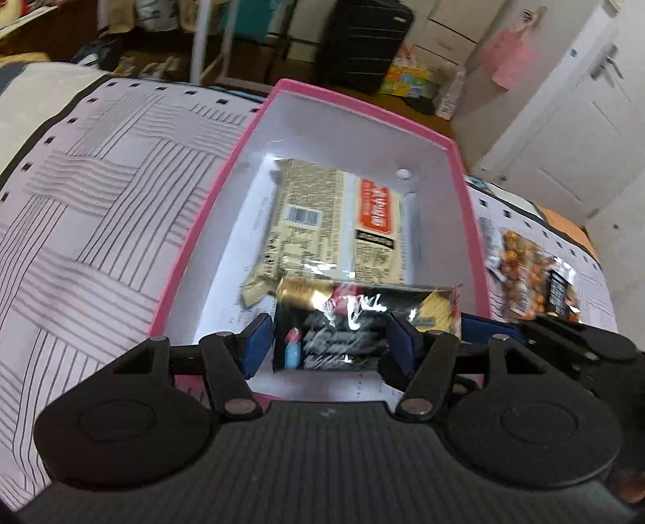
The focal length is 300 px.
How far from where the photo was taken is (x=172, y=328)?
15.0 centimetres

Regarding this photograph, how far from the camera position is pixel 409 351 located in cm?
10.1

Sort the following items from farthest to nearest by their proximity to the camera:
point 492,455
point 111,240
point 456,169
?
point 456,169, point 111,240, point 492,455

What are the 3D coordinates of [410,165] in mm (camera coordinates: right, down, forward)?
(101, -100, 342)

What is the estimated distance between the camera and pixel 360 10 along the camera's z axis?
3.317ft

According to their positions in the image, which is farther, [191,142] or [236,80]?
[236,80]

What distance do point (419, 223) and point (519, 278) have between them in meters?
0.16

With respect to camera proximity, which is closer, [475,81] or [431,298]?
[431,298]

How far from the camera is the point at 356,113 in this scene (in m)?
0.30

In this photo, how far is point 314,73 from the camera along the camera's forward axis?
4.455 feet

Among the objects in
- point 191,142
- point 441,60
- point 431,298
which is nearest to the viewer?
point 431,298

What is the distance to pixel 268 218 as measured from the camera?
308 millimetres

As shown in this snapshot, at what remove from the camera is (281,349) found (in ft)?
0.45

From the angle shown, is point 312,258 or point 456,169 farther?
point 456,169

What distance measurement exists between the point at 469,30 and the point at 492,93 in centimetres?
44.0

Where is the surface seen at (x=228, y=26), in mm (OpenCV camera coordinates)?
(-363, -824, 853)

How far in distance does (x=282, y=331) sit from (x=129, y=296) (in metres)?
0.16

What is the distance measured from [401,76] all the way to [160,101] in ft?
4.73

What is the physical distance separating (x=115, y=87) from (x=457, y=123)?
1647 mm

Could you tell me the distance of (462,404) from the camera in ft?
0.19

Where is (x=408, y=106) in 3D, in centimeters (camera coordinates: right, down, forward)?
(46.2, -79.1, 150.9)

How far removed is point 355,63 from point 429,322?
1452 mm

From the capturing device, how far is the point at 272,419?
56mm
